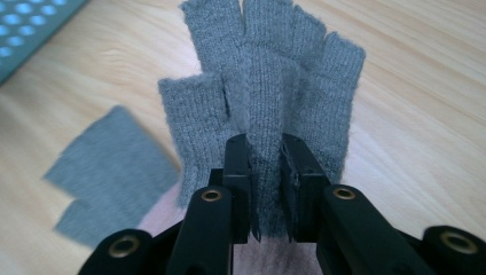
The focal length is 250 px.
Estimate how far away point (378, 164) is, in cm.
21.4
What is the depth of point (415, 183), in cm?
20.8
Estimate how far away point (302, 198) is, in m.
0.075
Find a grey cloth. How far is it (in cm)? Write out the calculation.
Location: (114, 169)
Opposite edges: (55, 228), (153, 139)
Size in pixels = √((153 - 55)² + (228 - 139)²) = 132 px
True size ≈ 11.3 cm
Distance from the camera = focal length · true size / size in pixels = 250 · 11.3 / 132 = 21.4 cm
